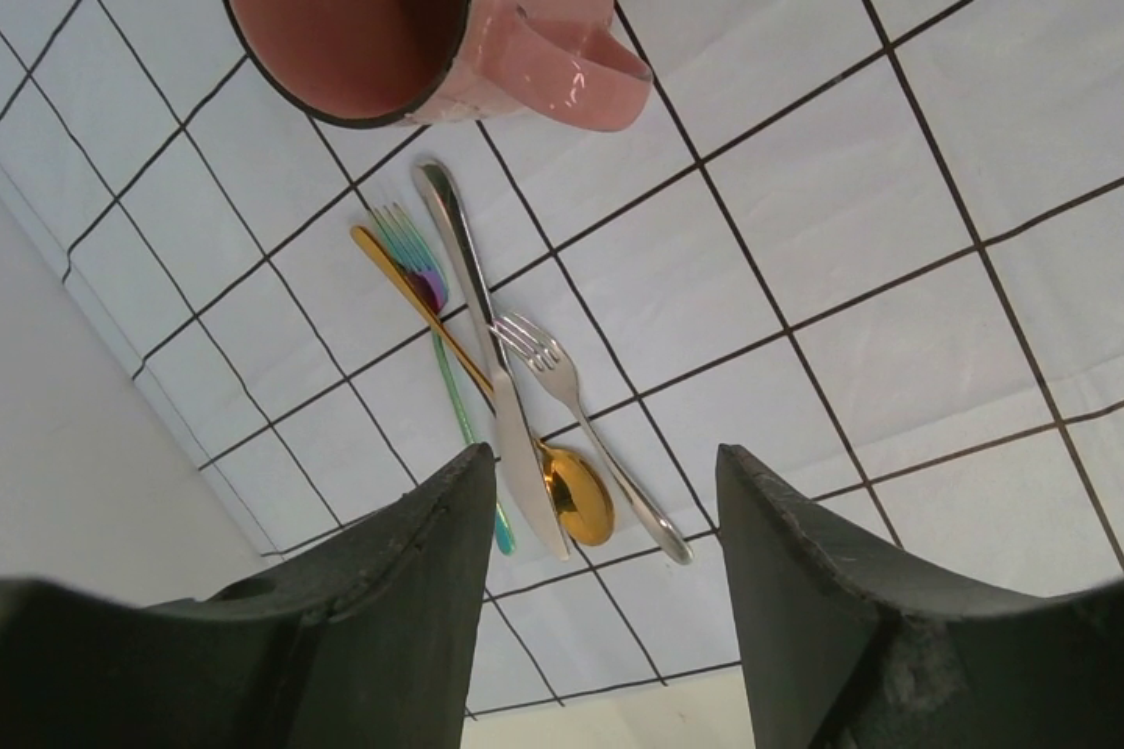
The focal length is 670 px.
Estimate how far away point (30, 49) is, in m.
0.39
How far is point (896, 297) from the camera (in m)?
0.28
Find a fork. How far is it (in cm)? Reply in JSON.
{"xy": [523, 336], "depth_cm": 34.7}
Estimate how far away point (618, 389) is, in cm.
34.1
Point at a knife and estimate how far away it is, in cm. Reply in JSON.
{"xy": [431, 178], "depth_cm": 32.7}
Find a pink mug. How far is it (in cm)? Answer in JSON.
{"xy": [377, 63], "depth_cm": 23.8}
